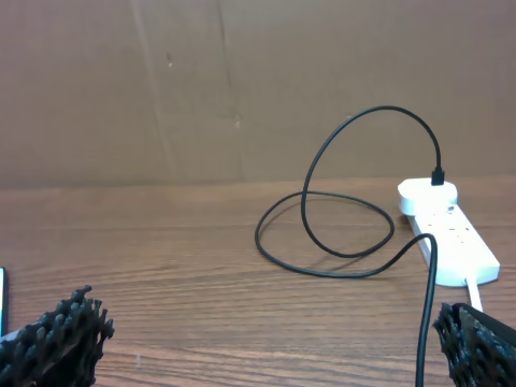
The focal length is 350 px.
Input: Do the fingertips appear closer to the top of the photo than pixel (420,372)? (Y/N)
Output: Y.
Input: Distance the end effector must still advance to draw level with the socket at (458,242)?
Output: 259mm.
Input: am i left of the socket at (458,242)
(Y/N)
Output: Y.
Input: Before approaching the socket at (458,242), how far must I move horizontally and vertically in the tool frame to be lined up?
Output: Right: 200mm, then down: 141mm.
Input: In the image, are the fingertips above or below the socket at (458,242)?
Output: Below.
